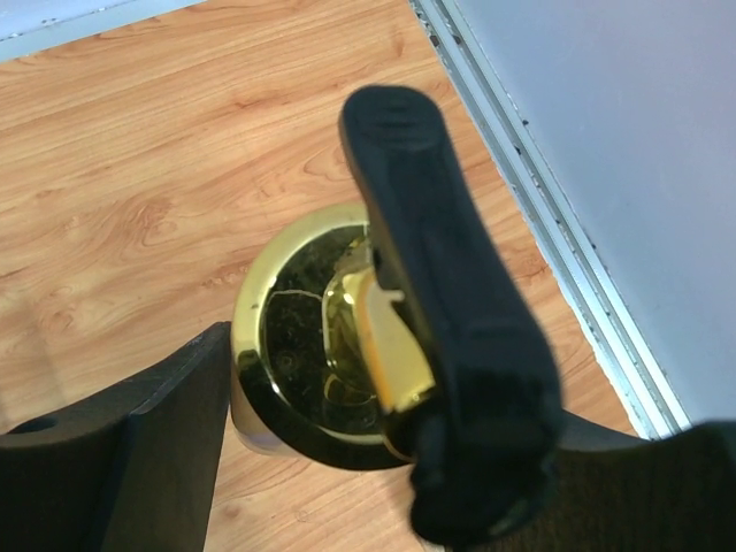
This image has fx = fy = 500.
Tell me how far into the scene the spot at (x=700, y=388) sits, measured from the camera. Give it in centimetres. Return JSON.
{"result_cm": 38.1}
what's the real distance the spot at (x=13, y=397) to the spot at (x=8, y=324)
Give it in centimetres. Return JSON.
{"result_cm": 4.4}
What's the range from the camera to the spot at (x=8, y=324)? Give it in centimetres. Return JSON.
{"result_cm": 29.2}
how far away is the spot at (x=30, y=47) from the camera in this shot
Give it in centimetres. Return JSON.
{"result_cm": 33.8}
How far would I have to move to get from the spot at (x=194, y=209) to the spot at (x=720, y=250) in a straight line? Give it in centimetres. Return JSON.
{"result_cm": 33.7}
